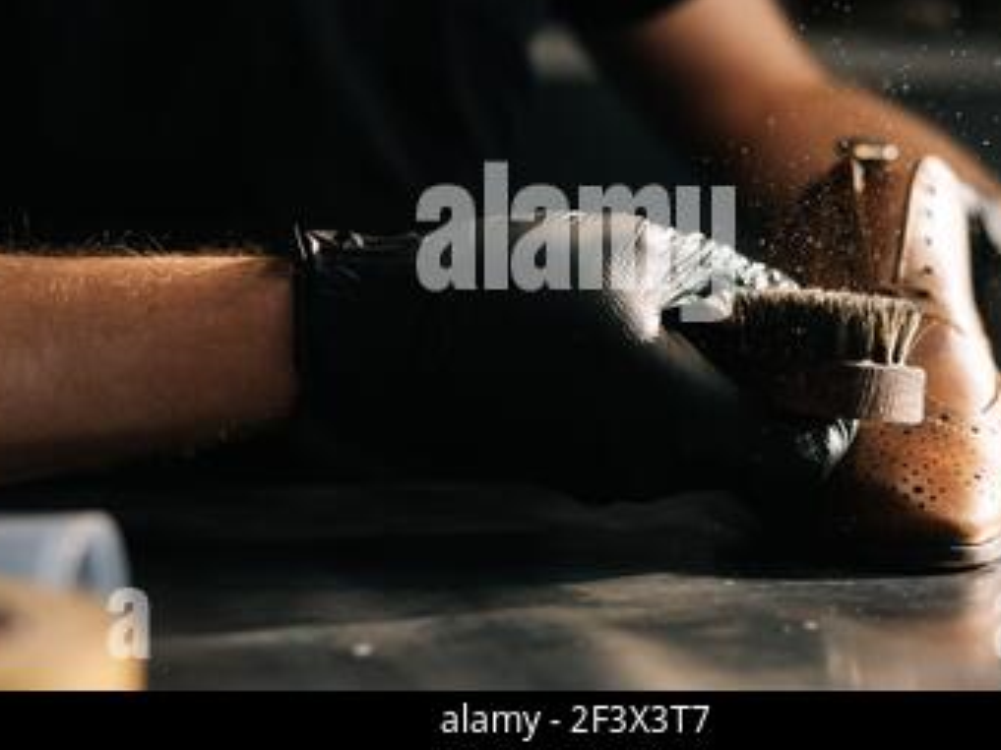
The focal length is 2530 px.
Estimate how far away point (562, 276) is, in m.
0.851
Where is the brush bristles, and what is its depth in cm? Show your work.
Pixel: (822, 326)
Edge pixels: (727, 323), (919, 329)
Span in pixels = √((919 - 727)² + (329 - 323)²) = 192 px
Actual span ≈ 6.4 cm
Depth = focal length × actual span / span in pixels = 2530 × 6.4 / 192 = 84.3 cm
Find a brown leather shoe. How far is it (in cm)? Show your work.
Pixel: (964, 382)
Edge pixels: (878, 146), (946, 568)
Span in pixels = √((946 - 878)² + (568 - 146)²) = 427 px
Actual span ≈ 16.0 cm
Depth = focal length × actual span / span in pixels = 2530 × 16.0 / 427 = 94.8 cm
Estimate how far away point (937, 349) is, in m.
0.959
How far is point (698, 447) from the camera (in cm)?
86.2
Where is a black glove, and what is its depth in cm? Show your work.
Pixel: (544, 361)
Edge pixels: (296, 314), (851, 426)
Span in pixels = √((851 - 296)² + (426 - 314)²) = 566 px
Actual span ≈ 19.1 cm
Depth = focal length × actual span / span in pixels = 2530 × 19.1 / 566 = 85.4 cm
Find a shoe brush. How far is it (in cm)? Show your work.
Pixel: (822, 352)
Edge pixels: (692, 326), (925, 376)
Span in pixels = √((925 - 692)² + (376 - 326)²) = 238 px
Actual span ≈ 8.0 cm
Depth = focal length × actual span / span in pixels = 2530 × 8.0 / 238 = 85.0 cm
